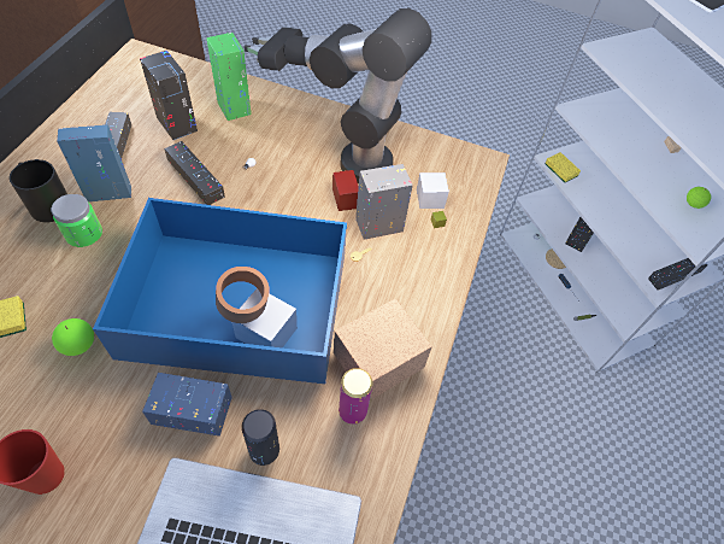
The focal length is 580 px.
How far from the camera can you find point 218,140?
1.452 meters

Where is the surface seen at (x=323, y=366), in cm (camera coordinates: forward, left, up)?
(104.7, 6.8, -16.7)

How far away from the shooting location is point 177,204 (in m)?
1.182

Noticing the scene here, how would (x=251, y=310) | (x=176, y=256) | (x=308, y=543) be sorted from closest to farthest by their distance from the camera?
1. (x=308, y=543)
2. (x=251, y=310)
3. (x=176, y=256)

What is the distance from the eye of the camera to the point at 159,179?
137.0 cm

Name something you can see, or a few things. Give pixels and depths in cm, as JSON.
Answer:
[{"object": "block", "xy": [431, 189], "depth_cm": 132.8}, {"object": "jar", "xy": [76, 220], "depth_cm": 118.2}, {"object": "box", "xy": [188, 404], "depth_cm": 101.0}]

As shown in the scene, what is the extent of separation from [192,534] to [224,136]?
0.916 meters

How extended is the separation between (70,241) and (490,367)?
145.3cm

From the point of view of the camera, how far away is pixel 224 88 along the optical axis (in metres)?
1.411

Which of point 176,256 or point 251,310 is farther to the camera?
point 176,256

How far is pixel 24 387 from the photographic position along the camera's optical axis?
1.075 meters

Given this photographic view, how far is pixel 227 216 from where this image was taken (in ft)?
3.928

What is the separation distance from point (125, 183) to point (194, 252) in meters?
0.223

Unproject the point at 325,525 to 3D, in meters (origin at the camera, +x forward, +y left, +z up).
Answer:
(0.964, 0.059, -0.414)

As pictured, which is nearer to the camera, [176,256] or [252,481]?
[252,481]

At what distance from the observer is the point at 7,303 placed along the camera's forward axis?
3.732 feet

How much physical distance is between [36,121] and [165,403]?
0.843 meters

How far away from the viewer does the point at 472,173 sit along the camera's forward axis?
1.451 metres
